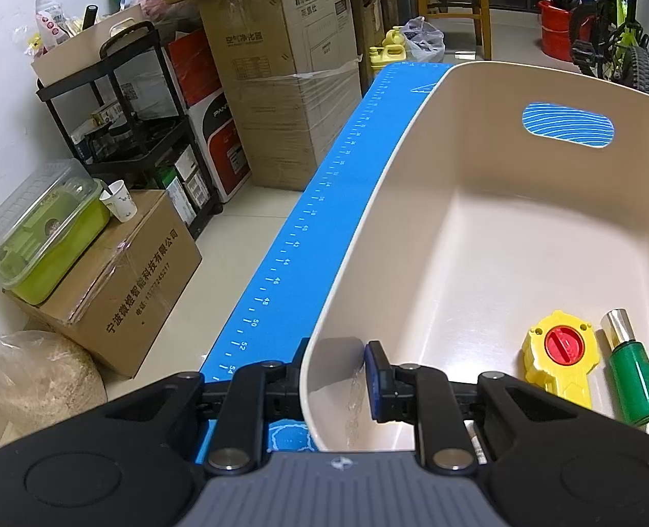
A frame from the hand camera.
Question: Along the viewing direction, how far away is the point at x=84, y=44 (inches)? No need to be exact.
Answer: 23 inches

Question: Determine whether the point at x=641, y=387 is positioned at a distance of less than 10 inches from the camera. Answer yes or no.
Answer: Yes

Question: How far off is the point at x=536, y=222 from whoever took this picture (inches)? No need to be exact.
Answer: 11 inches

Question: What's the z-distance of the point at x=517, y=166 from the camera (inches)? No need to be exact.
Answer: 11 inches

Question: Checking: how far is the point at x=517, y=166 from the point at x=80, y=3 (inches)? No need to be exact.
Answer: 51 inches

Question: Compare the depth of the point at x=412, y=289 and the point at x=80, y=3; which is closer to the camera?
Answer: The point at x=412, y=289

Question: Give me the range from the camera to the point at x=291, y=398. Give it in inches. No need to be exact.
Answer: 4 inches

